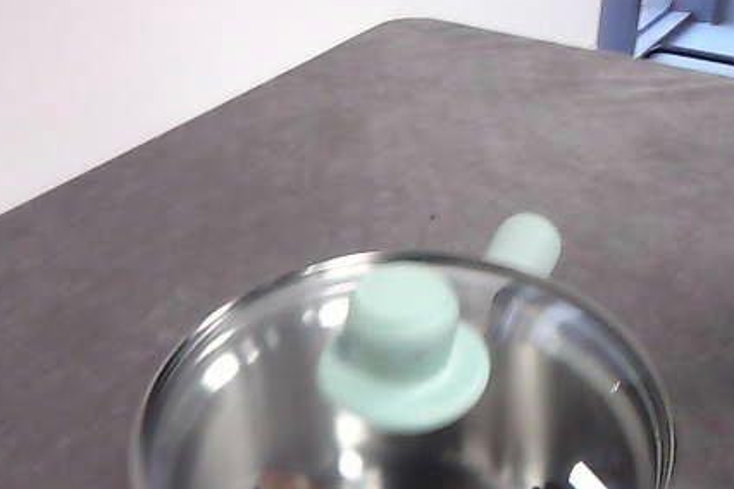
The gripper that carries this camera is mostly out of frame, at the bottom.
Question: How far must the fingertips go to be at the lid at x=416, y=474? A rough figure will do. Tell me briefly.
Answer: It measures 159 millimeters.

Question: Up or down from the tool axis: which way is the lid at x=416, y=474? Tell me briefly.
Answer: The gripper should go down.

